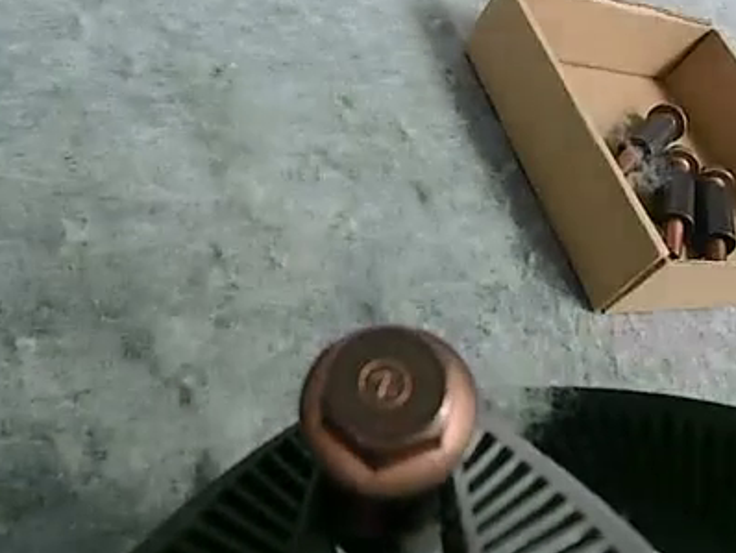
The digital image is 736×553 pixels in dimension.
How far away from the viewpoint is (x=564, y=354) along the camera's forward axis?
0.286 m

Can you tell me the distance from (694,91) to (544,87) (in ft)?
0.498

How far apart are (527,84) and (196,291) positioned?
165 mm

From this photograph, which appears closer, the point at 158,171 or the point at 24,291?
the point at 24,291

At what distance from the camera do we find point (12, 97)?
24.6 centimetres

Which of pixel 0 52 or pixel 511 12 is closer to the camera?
pixel 0 52

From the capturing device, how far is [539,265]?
304mm

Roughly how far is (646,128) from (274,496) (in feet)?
1.070

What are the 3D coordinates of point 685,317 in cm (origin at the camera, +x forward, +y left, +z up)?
(32.4, -12.5, -1.6)

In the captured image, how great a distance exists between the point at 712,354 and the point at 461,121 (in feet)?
0.441

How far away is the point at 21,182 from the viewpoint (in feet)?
0.763

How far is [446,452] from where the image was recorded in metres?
0.104

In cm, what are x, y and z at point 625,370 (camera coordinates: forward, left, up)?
(29.4, -9.3, -3.4)

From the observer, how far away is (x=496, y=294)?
0.287m

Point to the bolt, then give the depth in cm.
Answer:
[385, 396], 10.6 cm

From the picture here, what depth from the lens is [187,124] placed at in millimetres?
268

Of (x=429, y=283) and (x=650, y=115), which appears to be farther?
(x=650, y=115)

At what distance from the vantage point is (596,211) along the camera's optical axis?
0.303 m
